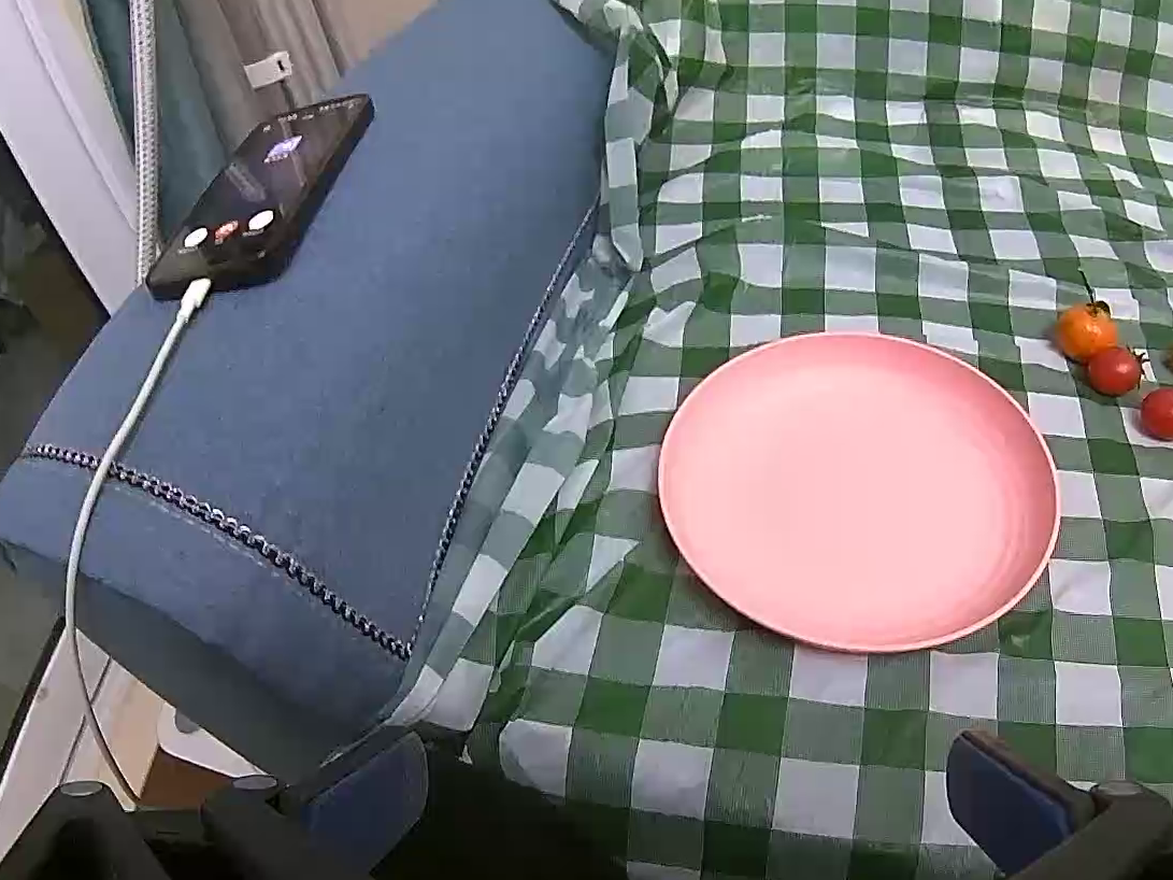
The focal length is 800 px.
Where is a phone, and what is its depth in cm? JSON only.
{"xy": [243, 228], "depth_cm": 29.8}
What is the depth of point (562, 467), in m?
0.39
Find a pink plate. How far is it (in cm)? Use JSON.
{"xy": [853, 491], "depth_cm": 39.5}
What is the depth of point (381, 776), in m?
0.11
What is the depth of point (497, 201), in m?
0.39
